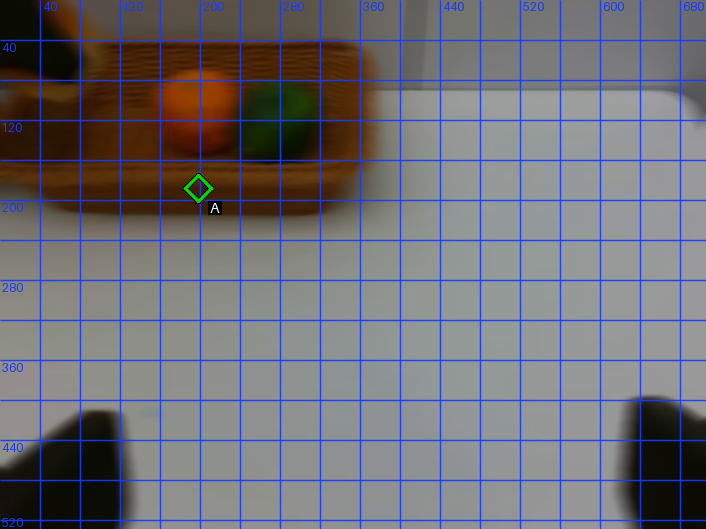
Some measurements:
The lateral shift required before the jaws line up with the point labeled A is 4 in left.
